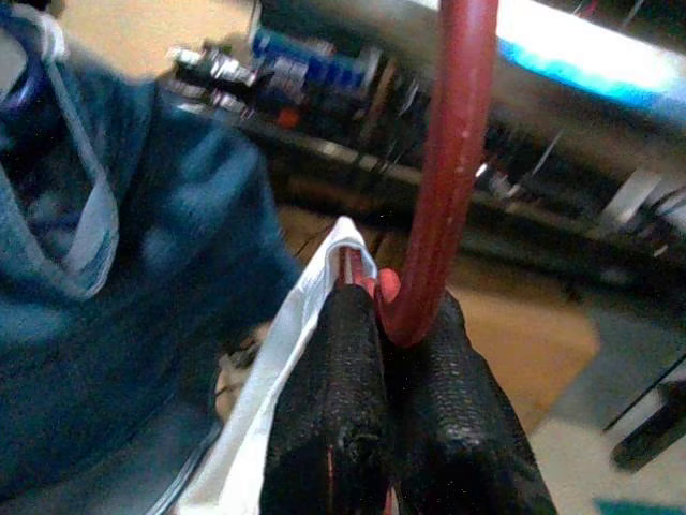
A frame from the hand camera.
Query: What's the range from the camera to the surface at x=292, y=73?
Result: roughly 96.7 cm
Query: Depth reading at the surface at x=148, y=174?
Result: roughly 23.2 cm
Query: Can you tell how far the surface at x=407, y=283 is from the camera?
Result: roughly 6.2 cm
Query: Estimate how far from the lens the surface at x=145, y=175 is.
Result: roughly 23.1 cm
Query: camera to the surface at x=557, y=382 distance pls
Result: roughly 100.5 cm
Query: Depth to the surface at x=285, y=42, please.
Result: roughly 98.4 cm
